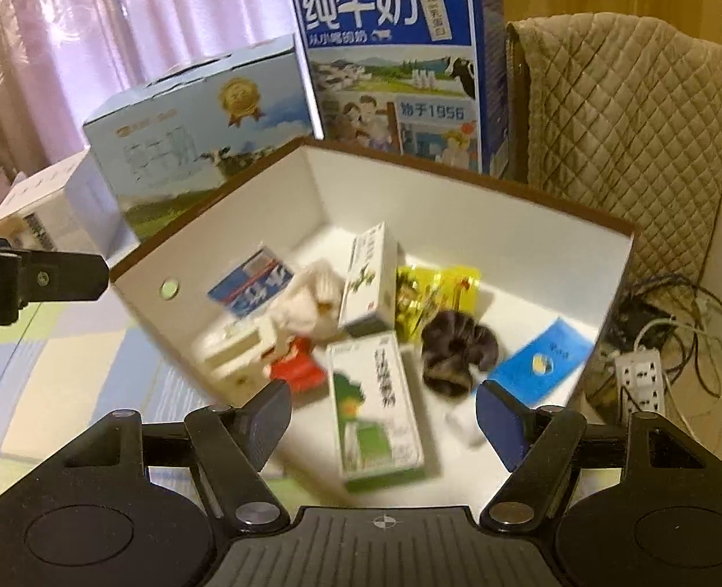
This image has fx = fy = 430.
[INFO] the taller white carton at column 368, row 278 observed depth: 37.3 cm
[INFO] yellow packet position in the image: column 438, row 290
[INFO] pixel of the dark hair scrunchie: column 458, row 347
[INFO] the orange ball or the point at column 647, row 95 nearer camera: not found
